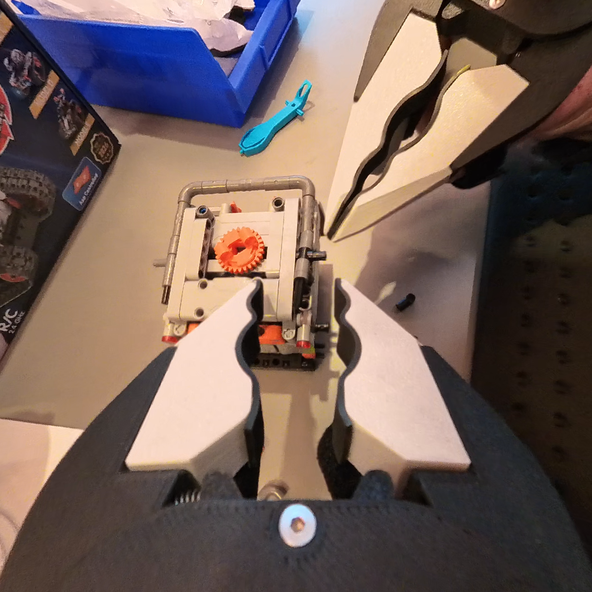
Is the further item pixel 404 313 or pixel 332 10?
pixel 332 10

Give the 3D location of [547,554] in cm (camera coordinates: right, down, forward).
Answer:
(4.1, 4.2, 4.6)

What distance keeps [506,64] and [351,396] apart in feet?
0.508

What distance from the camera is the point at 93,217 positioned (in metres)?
0.345

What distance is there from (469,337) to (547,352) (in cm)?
4.9

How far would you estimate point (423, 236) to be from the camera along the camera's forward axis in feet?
0.898

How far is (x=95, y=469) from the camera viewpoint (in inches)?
2.33

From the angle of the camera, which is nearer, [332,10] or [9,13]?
[9,13]

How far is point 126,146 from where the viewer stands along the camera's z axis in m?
0.375

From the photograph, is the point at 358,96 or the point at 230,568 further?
the point at 358,96

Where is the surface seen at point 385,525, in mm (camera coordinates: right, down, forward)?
(14, 37, 46)

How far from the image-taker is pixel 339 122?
334 millimetres

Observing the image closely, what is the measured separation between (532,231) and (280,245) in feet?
0.682

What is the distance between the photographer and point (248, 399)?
0.244ft

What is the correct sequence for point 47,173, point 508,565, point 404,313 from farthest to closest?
point 47,173, point 404,313, point 508,565

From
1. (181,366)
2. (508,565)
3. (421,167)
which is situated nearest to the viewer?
(508,565)

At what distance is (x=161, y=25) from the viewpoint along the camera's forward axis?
0.286 meters

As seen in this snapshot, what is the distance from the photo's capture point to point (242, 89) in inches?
12.18

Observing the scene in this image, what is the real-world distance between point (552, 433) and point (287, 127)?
1.176 ft

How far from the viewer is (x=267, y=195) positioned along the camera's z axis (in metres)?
0.298

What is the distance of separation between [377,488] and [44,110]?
15.56 inches

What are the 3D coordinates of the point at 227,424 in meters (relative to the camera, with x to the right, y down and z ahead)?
(-0.016, 0.030, 0.068)

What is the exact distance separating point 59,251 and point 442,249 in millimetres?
387
